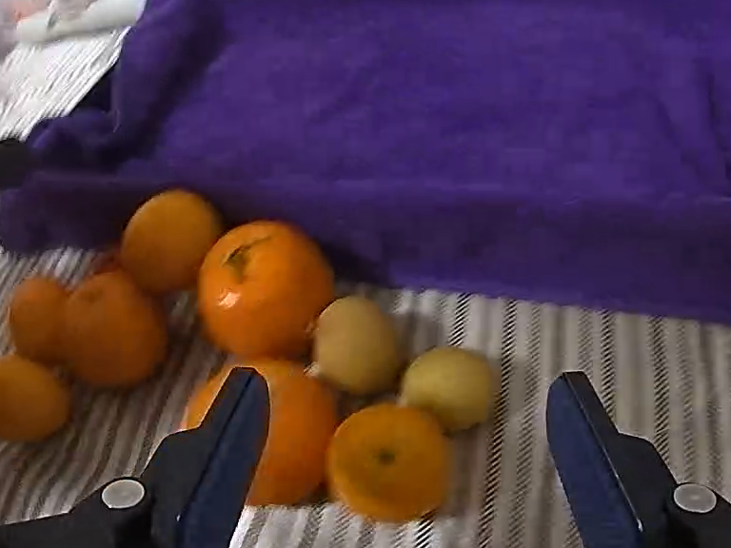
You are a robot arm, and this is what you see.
<question>Seen from the camera, does the purple towel @ (472, 116) have to move closer or farther to get over to the small orange @ (389, 461)?
A: farther B: closer</question>
<answer>B</answer>
<question>Does the small orange @ (389, 461) measure over 1.5 cm across?
A: Yes B: No</question>
<answer>A</answer>
